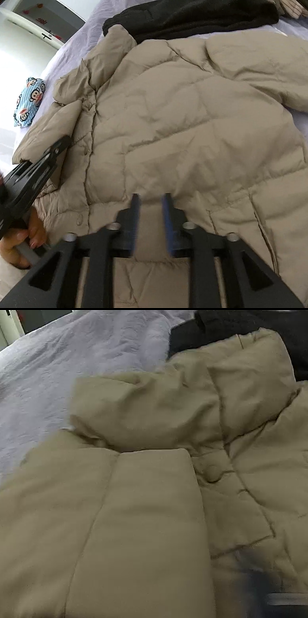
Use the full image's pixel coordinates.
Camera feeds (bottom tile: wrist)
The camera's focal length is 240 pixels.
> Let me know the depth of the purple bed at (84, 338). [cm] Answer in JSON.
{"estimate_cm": 52.8}
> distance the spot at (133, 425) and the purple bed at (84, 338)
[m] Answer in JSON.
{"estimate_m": 0.457}
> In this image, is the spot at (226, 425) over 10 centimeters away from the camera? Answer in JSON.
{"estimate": true}
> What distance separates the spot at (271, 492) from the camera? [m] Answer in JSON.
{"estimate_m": 0.164}
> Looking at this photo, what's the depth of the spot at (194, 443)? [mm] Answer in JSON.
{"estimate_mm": 202}
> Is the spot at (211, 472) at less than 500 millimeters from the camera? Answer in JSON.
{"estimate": true}
